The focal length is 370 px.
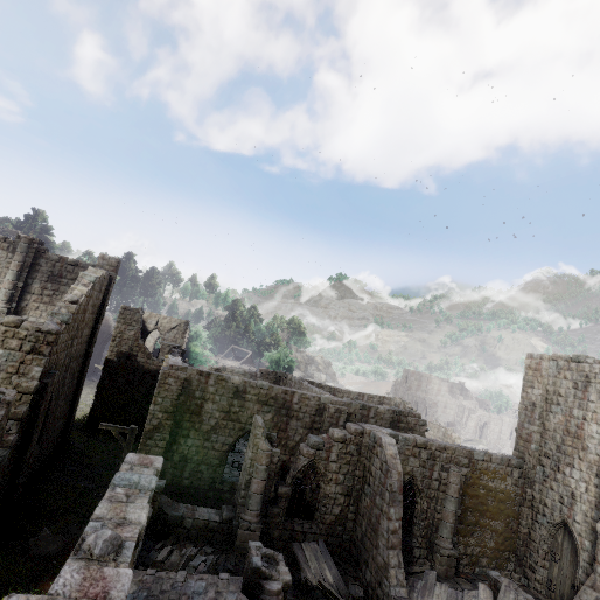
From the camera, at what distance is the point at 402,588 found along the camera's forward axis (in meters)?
14.3

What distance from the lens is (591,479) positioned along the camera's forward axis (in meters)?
18.2

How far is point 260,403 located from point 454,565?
12341 mm

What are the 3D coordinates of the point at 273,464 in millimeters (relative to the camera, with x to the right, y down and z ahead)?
(-1255, 7561, 17145)

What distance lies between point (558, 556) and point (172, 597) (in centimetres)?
1873

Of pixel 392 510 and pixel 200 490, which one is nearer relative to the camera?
pixel 392 510

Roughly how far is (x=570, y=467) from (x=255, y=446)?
51.6 ft

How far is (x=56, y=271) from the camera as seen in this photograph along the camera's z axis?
24.0m

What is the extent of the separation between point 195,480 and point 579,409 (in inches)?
791

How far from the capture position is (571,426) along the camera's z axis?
19702 mm

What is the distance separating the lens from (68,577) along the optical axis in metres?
3.99

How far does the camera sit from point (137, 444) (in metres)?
28.3

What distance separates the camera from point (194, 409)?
20092 mm

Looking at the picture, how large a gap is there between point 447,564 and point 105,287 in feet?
83.0

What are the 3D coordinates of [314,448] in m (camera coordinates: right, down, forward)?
(0.64, 7.13, 17.90)

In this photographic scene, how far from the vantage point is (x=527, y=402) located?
869 inches

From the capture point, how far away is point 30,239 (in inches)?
914

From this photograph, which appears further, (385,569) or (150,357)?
(150,357)

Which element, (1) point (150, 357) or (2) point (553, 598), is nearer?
(2) point (553, 598)

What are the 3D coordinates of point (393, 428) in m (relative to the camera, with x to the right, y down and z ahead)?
(5.79, 8.08, 23.64)

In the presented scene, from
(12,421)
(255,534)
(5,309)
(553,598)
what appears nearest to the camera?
(12,421)

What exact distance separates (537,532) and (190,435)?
18.8m

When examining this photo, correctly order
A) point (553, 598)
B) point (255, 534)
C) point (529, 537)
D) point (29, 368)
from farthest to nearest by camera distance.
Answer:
point (529, 537)
point (553, 598)
point (255, 534)
point (29, 368)
